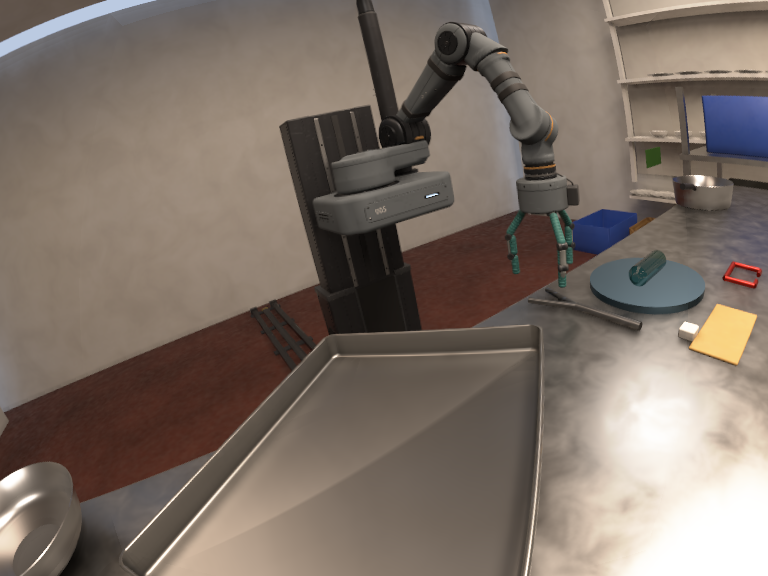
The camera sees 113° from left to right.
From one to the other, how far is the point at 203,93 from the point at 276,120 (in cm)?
75.3

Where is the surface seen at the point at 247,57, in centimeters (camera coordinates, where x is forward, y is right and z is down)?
(303.6, -127.9, -216.0)

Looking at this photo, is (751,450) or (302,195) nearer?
(751,450)

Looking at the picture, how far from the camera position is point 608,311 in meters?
0.64

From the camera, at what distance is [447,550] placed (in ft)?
0.96

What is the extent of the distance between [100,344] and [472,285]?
11.189 feet

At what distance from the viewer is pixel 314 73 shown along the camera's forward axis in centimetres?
338.9

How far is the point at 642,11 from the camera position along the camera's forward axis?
217.1 cm

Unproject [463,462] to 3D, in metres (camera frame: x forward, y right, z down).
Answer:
(0.395, 0.088, 0.194)

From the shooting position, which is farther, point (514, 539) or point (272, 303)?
point (272, 303)

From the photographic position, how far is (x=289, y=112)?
337.7 cm

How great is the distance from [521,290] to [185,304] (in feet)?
9.62

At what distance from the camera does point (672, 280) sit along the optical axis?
0.64m

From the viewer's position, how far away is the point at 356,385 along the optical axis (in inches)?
23.65

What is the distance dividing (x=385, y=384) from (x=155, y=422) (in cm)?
219.3

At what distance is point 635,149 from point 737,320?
11.821 feet

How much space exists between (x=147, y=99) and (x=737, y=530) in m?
3.96

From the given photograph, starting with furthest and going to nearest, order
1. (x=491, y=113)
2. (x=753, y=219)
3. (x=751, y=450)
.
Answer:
(x=491, y=113)
(x=753, y=219)
(x=751, y=450)

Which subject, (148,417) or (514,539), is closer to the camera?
(514,539)

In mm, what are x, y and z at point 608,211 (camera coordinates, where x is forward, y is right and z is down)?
(3401, 2258, -769)

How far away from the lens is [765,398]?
32.0 cm

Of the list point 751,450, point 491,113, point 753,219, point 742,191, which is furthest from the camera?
point 491,113

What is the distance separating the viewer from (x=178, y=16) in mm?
2597
